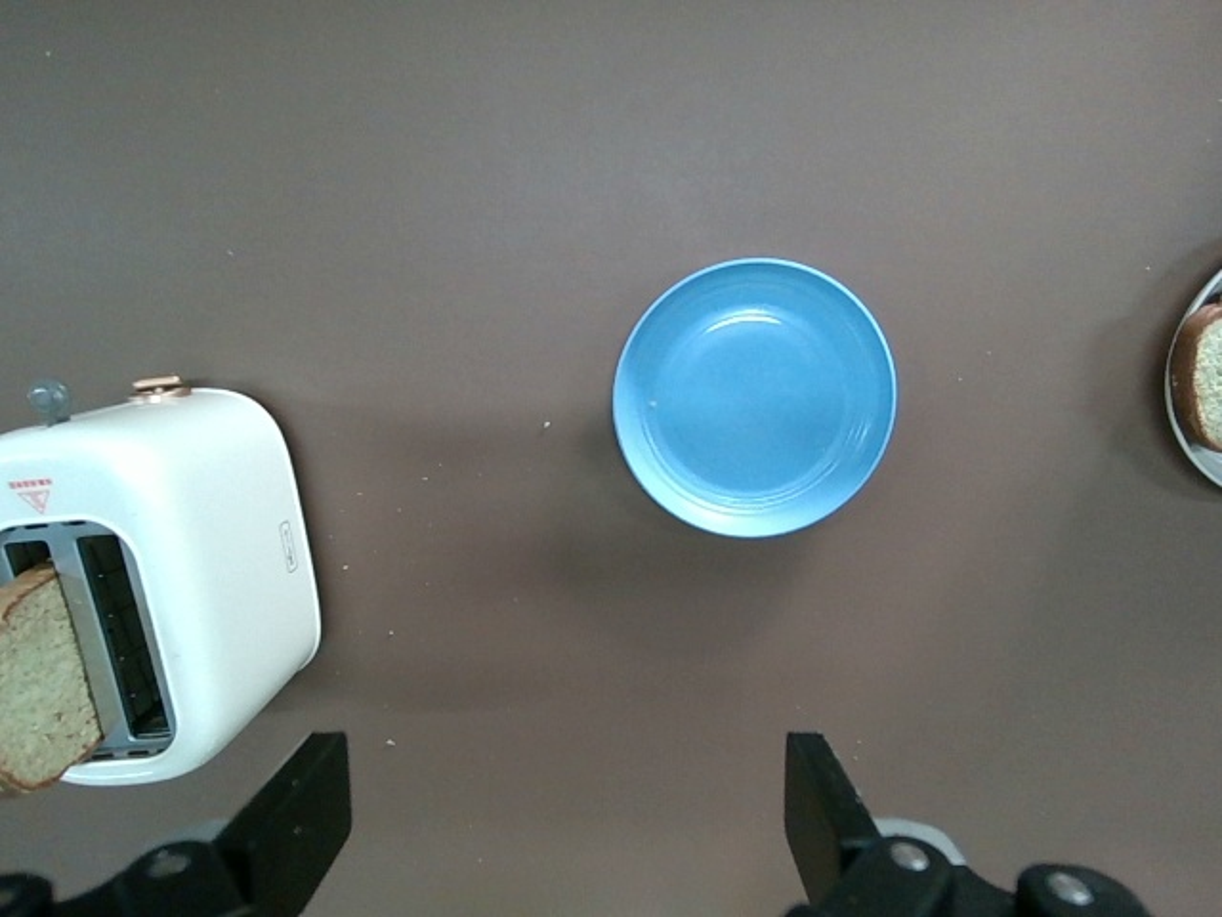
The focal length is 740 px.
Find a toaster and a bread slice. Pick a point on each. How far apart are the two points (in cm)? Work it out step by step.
Toaster: pixel (159, 501), depth ≈ 41.1 cm
Bread slice: pixel (48, 717), depth ≈ 40.5 cm
Gap in the image plane ≈ 13.2 cm
Depth gap = 41.1 - 40.5 = 0.6 cm
Straight-line distance = √(gap in the image plane² + depth gap²) = √(13.2² + 0.6²) = 13.2 cm
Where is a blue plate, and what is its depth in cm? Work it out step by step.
Position in the image: (753, 402)
Edge pixels: (654, 498), (854, 298)
Apparent size = √((854 - 654)² + (498 - 298)²) = 283 px
Physical size ≈ 19.6 cm
Depth = focal length × physical size / apparent size = 740 × 19.6 / 283 = 51.3 cm
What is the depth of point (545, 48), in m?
0.495
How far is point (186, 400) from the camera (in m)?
0.505
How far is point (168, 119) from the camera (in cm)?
51.2
